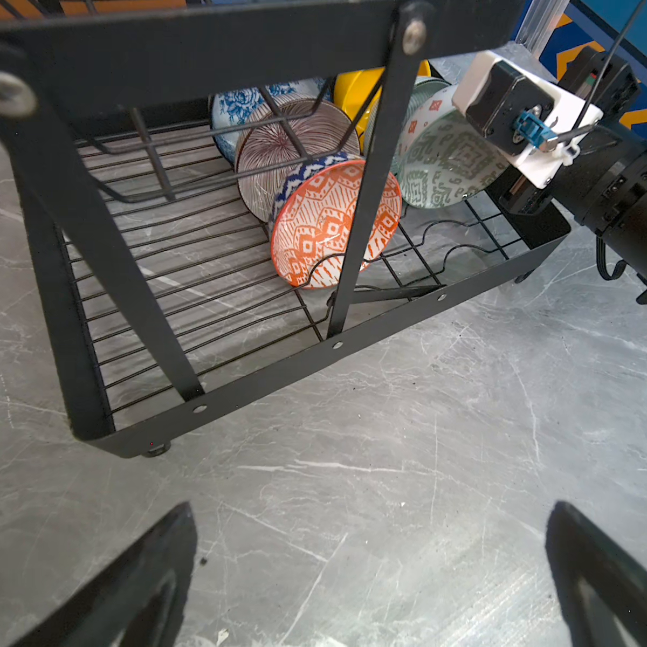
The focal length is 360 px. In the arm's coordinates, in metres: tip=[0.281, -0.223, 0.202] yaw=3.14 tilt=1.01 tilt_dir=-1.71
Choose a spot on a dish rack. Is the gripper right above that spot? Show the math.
Dish rack: at (137, 290)
Going straight down, the gripper lands at: (313, 537)
Error right in the picture: about -0.080 m
Error up in the picture: about 0.068 m
Picture right, in the arm's axes = (cos(yaw), sin(yaw)) = (cos(3.14), sin(3.14)) = (-1.000, 0.002)
Picture up, in the arm's axes = (-sin(yaw), cos(yaw)) = (-0.002, -1.000)
Move = error right * picture right + error up * picture up = -0.080 * (-1.000, 0.002) + 0.068 * (-0.002, -1.000) = (0.080, -0.068) m
Goal = tip + move = (0.281, -0.223) + (0.080, -0.068) = (0.361, -0.291) m
Distance to move = sqrt(0.080^2 + (-0.068)^2) = 0.105 m
Lined up (within 0.02 m)? 0.105 >= 0.02, so no
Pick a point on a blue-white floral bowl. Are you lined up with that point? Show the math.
Blue-white floral bowl: at (234, 106)
Going straight down, the gripper lands at: (313, 537)
Error right in the picture: about -0.106 m
Error up in the picture: about 0.337 m
Picture right, in the arm's axes = (cos(yaw), sin(yaw)) = (cos(3.14), sin(3.14)) = (-1.000, 0.002)
Picture up, in the arm's axes = (-sin(yaw), cos(yaw)) = (-0.002, -1.000)
Move = error right * picture right + error up * picture up = -0.106 * (-1.000, 0.002) + 0.337 * (-0.002, -1.000) = (0.105, -0.337) m
Goal = tip + move = (0.281, -0.223) + (0.105, -0.337) = (0.386, -0.560) m
Distance to move = sqrt(0.105^2 + (-0.337)^2) = 0.353 m
Lined up (within 0.02 m)? 0.353 >= 0.02, so no
